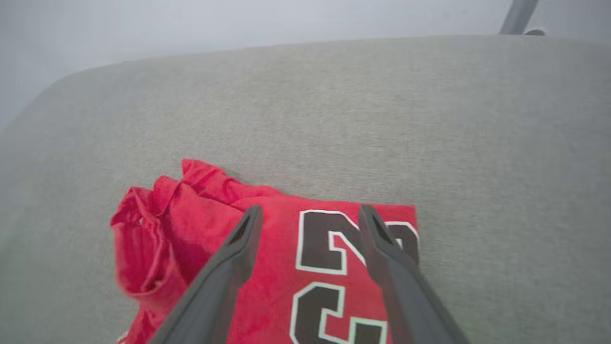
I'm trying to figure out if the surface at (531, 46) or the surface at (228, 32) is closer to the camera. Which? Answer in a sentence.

I'd say the surface at (531, 46).

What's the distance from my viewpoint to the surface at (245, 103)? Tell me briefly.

About 11.4 inches from the camera.

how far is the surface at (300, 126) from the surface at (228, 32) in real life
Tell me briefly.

Straight line: 16.9 inches.

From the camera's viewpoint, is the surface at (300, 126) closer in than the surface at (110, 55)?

yes

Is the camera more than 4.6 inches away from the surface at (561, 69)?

yes

